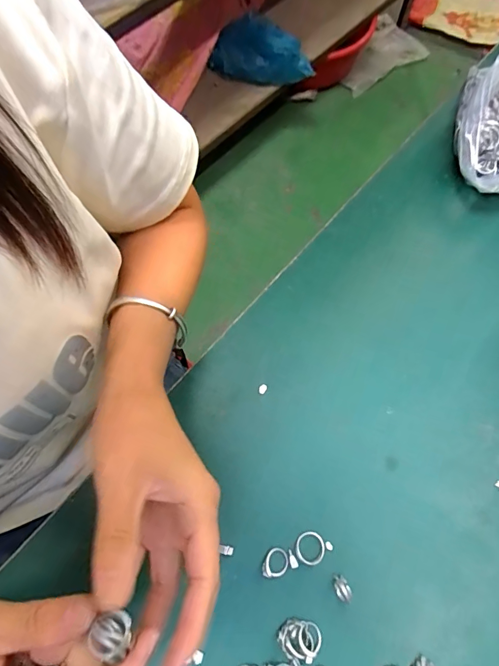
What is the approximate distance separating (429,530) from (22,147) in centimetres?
36.9

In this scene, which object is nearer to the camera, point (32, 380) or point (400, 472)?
point (32, 380)

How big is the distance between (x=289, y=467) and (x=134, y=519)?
0.174 meters

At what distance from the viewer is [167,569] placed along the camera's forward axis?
222 millimetres

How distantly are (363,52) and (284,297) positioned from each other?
143.5 centimetres

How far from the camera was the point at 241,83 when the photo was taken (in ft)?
3.780

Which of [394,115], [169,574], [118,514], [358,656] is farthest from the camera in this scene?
[394,115]

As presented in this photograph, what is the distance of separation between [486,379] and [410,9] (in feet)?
5.046

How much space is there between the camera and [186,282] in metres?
0.337

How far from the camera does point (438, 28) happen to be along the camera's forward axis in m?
1.487

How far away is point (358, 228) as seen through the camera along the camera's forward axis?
41.4 centimetres

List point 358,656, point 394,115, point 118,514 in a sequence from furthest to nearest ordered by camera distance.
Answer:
point 394,115, point 358,656, point 118,514

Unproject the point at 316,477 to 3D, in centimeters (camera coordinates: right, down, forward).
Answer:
(5.5, 11.9, 33.0)

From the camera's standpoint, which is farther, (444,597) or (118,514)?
(444,597)

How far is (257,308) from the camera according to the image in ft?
1.253

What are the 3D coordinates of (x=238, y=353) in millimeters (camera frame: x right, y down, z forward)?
(-9, 19, 363)

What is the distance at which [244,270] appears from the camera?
1.262m

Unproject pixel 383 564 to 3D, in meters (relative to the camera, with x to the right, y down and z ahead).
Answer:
(0.104, 0.179, 0.307)

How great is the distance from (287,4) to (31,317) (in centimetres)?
153.6

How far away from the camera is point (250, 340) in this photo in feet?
1.211

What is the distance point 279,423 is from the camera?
1.133 ft

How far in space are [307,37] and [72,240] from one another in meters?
1.436
